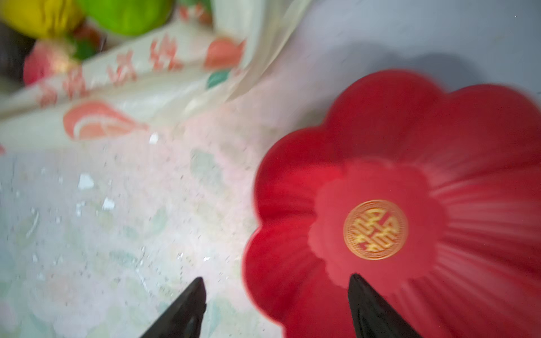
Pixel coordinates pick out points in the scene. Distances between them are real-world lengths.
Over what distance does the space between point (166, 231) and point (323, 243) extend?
0.177m

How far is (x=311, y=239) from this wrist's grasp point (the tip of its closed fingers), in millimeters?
115

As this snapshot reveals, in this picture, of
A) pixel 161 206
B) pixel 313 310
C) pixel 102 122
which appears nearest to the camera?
pixel 102 122

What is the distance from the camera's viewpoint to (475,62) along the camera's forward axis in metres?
0.169

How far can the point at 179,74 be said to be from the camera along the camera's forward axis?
0.131 meters

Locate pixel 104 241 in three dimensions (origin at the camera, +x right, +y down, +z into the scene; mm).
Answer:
(-204, 75, 229)

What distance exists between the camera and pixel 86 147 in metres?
0.215

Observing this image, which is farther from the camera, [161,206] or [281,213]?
[161,206]

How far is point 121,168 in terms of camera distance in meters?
0.214

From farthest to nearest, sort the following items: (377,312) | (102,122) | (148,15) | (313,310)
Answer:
(313,310), (148,15), (102,122), (377,312)

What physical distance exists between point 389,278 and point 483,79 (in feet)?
0.642

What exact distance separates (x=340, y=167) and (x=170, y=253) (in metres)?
0.211

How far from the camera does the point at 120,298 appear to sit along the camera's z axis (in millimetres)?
237

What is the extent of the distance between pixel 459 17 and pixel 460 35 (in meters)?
0.014

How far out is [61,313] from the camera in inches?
9.79

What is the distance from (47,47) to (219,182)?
17.2cm

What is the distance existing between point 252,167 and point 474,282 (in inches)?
9.30

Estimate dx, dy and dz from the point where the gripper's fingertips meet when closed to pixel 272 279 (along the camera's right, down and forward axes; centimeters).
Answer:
(-0.1, 4.2, 8.6)

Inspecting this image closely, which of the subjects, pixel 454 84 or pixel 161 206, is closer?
pixel 454 84

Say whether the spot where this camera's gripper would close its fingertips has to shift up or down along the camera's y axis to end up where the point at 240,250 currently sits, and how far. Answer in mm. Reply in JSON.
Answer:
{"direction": "down", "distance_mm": 30}

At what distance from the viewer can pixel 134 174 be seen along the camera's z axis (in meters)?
0.213

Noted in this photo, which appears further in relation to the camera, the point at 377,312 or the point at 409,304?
the point at 409,304

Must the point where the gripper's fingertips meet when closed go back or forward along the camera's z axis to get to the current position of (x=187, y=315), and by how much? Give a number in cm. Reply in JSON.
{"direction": "back", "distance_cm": 2.1}

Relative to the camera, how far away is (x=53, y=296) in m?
0.246

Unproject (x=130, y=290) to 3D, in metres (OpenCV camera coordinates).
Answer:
(-0.175, 0.134, 0.234)

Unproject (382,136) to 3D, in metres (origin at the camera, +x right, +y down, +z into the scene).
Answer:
(0.100, -0.032, 0.172)

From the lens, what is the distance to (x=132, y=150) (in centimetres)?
21.0
